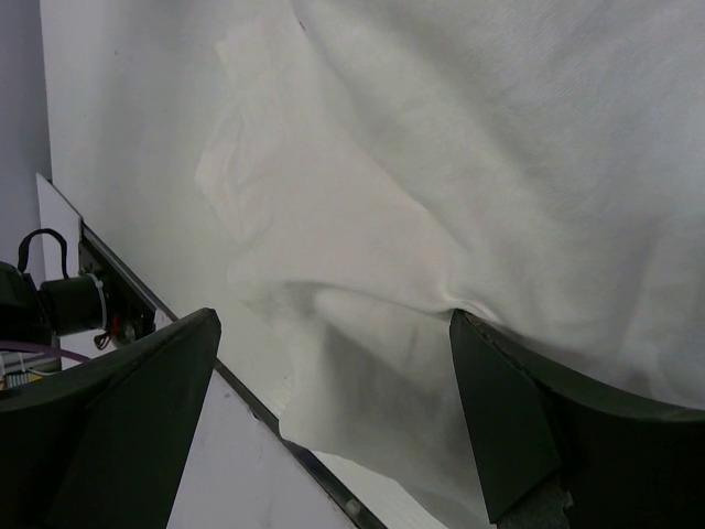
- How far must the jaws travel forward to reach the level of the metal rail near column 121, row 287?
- It's 7.6 inches.
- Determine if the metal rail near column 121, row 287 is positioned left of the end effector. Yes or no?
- Yes
